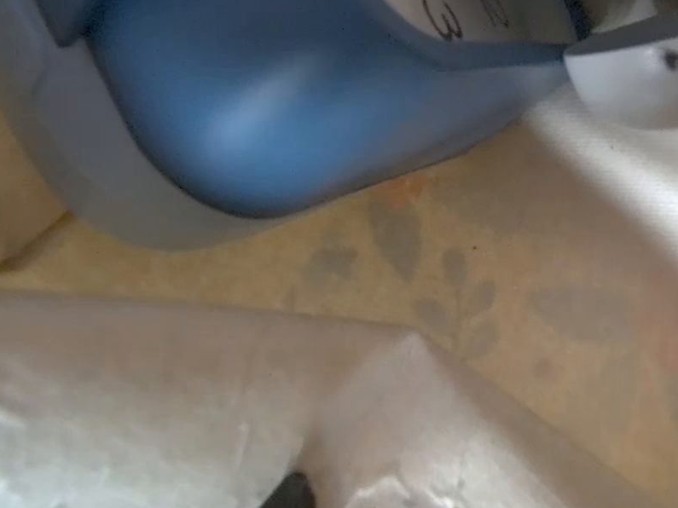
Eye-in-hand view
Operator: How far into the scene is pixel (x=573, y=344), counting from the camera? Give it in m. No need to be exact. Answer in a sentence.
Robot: I'd say 0.16 m.
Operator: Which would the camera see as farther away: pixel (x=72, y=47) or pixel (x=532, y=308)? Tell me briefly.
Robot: Pixel (x=532, y=308), I'd say.
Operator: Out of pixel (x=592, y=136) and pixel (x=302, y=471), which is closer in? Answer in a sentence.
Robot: Pixel (x=592, y=136) is nearer.
